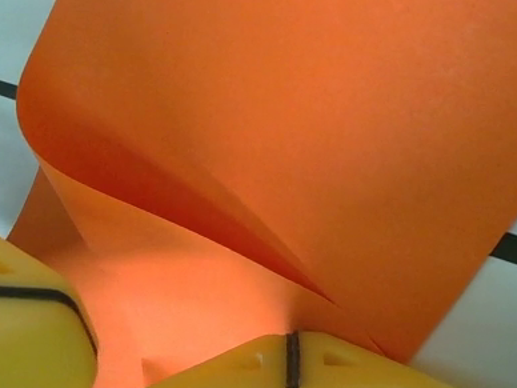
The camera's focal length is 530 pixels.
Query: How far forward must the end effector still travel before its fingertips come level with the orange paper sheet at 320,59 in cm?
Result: 1.1 cm
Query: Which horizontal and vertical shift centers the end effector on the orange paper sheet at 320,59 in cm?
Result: 0.4 cm to the right / 5.1 cm up
